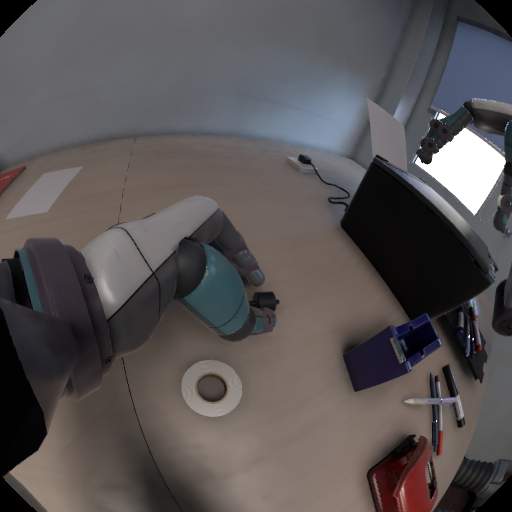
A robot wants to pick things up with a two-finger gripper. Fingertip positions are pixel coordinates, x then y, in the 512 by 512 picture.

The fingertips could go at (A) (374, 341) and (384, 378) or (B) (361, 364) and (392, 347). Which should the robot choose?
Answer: B

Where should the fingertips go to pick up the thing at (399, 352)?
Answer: [[376, 331], [383, 390]]

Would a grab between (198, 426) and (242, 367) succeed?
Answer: Yes

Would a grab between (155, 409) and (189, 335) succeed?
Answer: No

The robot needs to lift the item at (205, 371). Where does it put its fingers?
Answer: [[175, 370], [248, 405]]

